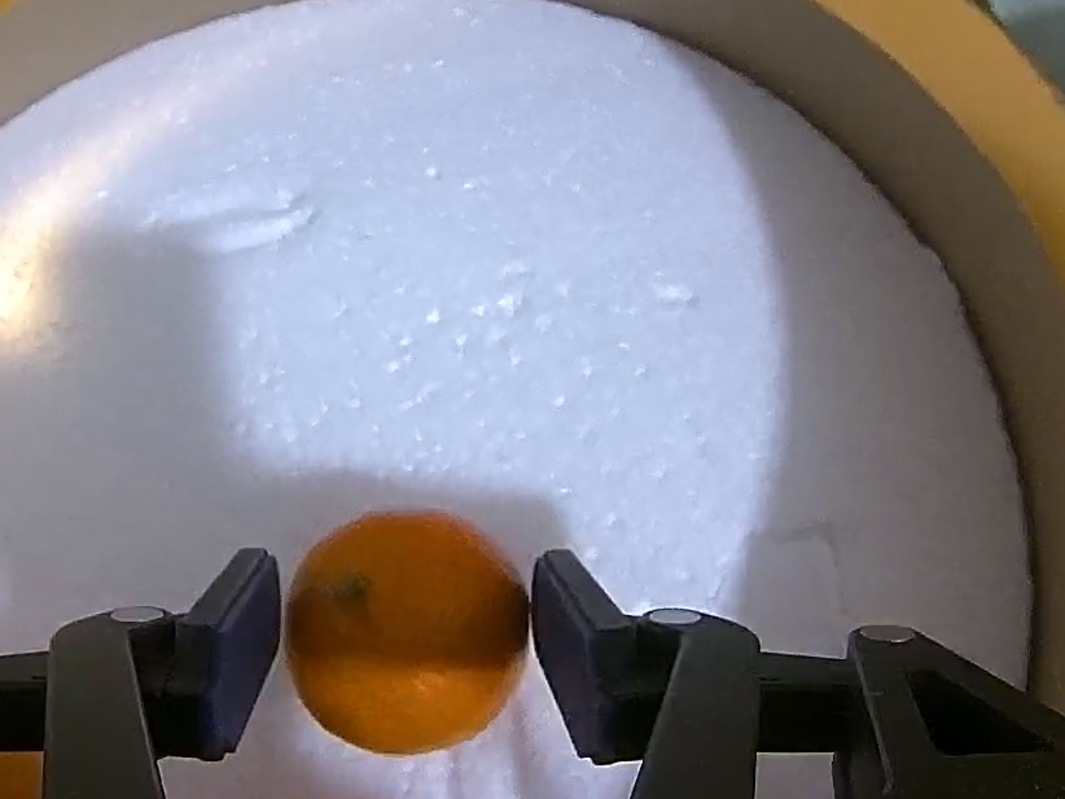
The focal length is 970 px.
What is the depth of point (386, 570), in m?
0.131
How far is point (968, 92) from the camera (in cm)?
15.9
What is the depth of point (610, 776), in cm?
16.4
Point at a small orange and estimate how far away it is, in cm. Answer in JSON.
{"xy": [408, 611], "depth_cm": 12.8}
